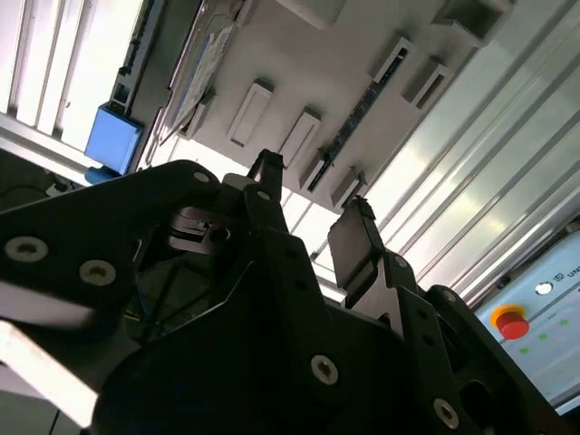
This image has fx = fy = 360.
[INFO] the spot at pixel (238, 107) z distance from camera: 30.4 cm.
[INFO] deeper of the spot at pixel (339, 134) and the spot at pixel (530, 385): The spot at pixel (339, 134).
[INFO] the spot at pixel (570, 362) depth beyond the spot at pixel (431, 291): 31.1 cm.
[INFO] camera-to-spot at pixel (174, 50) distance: 14.9 cm.
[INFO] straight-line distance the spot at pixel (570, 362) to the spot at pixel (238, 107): 48.3 cm.
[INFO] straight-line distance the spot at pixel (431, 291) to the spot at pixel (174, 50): 13.7 cm.
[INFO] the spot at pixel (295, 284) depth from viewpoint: 8.0 cm.
